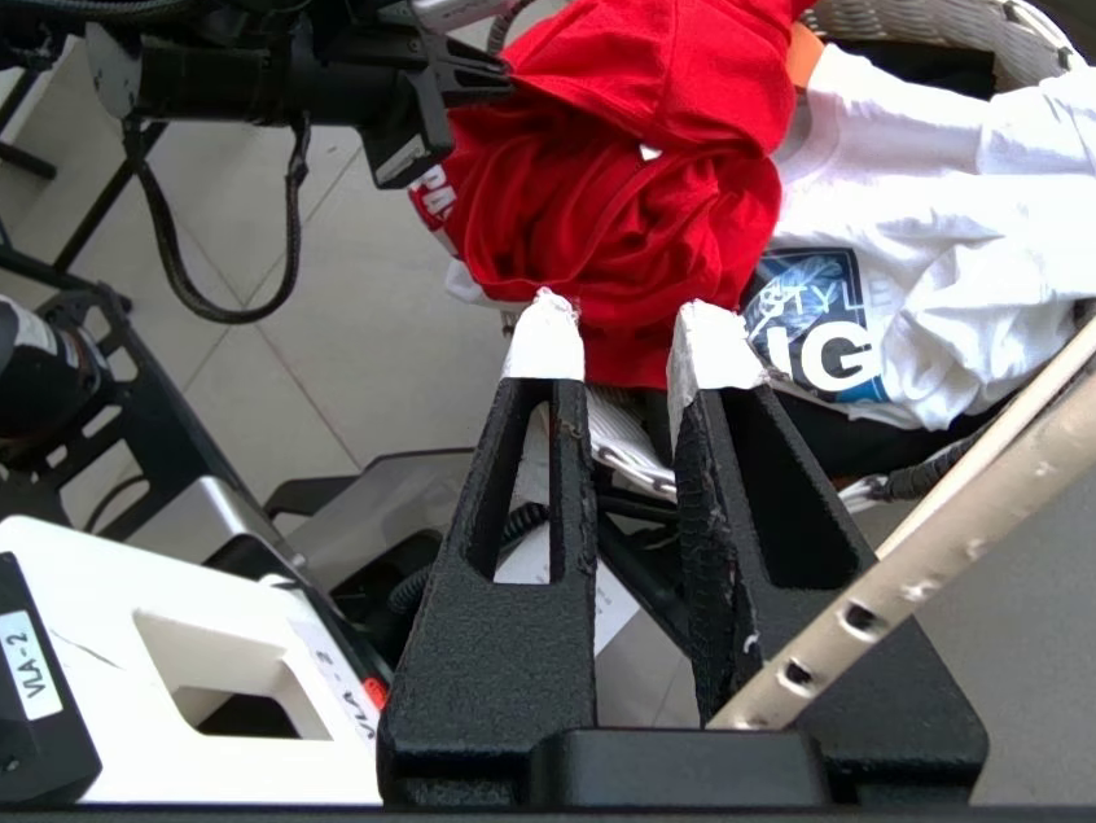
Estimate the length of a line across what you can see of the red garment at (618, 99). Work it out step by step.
True span ≈ 17.6 cm
Opposite edges: (535, 26), (771, 233)
Span in the image = √((771 - 535)² + (233 - 26)²) = 314 px
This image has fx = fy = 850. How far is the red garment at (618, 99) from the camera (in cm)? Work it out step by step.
Depth = focal length · true span / span in the image = 850 · 17.6 / 314 = 47.6 cm
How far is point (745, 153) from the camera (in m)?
0.459
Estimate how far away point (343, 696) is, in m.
0.597
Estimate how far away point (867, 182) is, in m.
0.484
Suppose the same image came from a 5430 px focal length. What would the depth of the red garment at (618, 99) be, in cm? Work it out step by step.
Depth = focal length · true span / span in the image = 5430 · 17.6 / 314 = 304.4 cm
